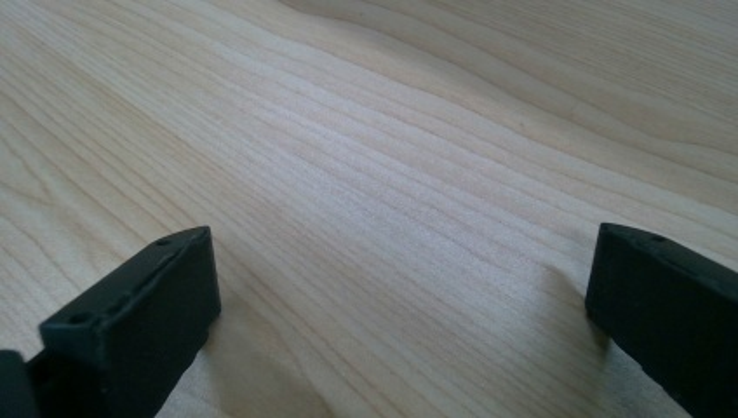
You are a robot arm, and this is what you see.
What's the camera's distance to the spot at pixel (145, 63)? Maybe 13 cm.
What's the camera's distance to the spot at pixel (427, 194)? Maybe 11 cm.
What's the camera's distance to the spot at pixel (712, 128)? Maybe 12 cm.
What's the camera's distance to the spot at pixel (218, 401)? Maybe 9 cm.
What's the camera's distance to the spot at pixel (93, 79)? Maybe 13 cm.
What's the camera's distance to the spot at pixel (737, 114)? Maybe 12 cm.
